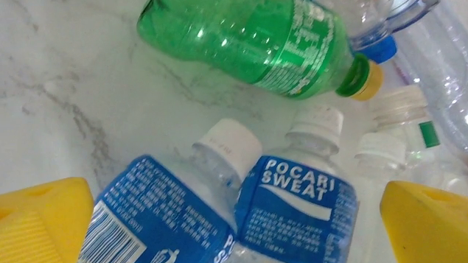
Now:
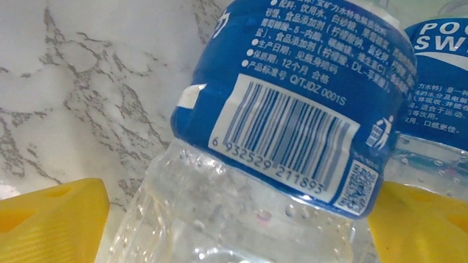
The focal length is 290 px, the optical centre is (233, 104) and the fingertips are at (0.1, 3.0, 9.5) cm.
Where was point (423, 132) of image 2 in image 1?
[264, 252]
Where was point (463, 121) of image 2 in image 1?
[287, 244]
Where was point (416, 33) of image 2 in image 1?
[265, 169]
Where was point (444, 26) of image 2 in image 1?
[279, 166]
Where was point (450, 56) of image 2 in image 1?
[282, 191]
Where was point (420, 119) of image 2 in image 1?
[262, 242]
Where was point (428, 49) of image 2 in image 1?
[270, 183]
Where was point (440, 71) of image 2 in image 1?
[275, 203]
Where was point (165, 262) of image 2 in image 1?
out of view
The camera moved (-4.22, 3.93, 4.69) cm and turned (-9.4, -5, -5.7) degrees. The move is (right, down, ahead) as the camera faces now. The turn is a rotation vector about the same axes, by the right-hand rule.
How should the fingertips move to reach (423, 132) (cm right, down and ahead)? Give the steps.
Match in image 1: (264, 252)
Lens distortion: small
Without the rotation = (264, 252) rotated by (9.4, 5, 5.7) degrees = (275, 201)
Disparity in x = 275 - 423 = -148 px
Pixels from centre = 275 - 233 = 42 px
Depth = (focal length * move right - pixels from centre * move ahead) / disparity = (290 * (-4.22) - 42 * 4.69) / (-148) = (-1223.8 - 196.98) / (-148) = -1420.78 / (-148) = 9.6 cm
Right of the camera = (x - centre x) * depth / focal length = (423 - 233) * 9.6 / 290 = 6.3 cm
Down from the camera = (y - centre y) * depth / focal length = (132 - 104) * 9.6 / 290 = 0.9 cm
From the fingertips = (right, down, depth) - fingertips = (6.3, 0.9, 9.6) - (0.1, 3.0, 9.5) = (6.2, -2.1, 0.1) cm
Would closing now pinch that exact spot? no
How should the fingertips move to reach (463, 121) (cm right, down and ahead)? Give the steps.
Match in image 1: (287, 244)
Lens distortion: small
Without the rotation = (287, 244) rotated by (9.4, 5, 5.7) degrees = (298, 197)
Disparity in x = 298 - 463 = -165 px
Pixels from centre = 298 - 233 = 65 px
Depth = (focal length * move right - pixels from centre * move ahead) / disparity = (290 * (-4.22) - 65 * 4.69) / (-165) = (-1223.8 - 304.85) / (-165) = -1528.65 / (-165) = 9.3 cm
Right of the camera = (x - centre x) * depth / focal length = (463 - 233) * 9.3 / 290 = 7.4 cm
Down from the camera = (y - centre y) * depth / focal length = (121 - 104) * 9.3 / 290 = 0.5 cm
From the fingertips = (right, down, depth) - fingertips = (7.4, 0.5, 9.3) - (0.1, 3.0, 9.5) = (7.3, -2.5, -0.2) cm
Would closing now pinch that exact spot? no
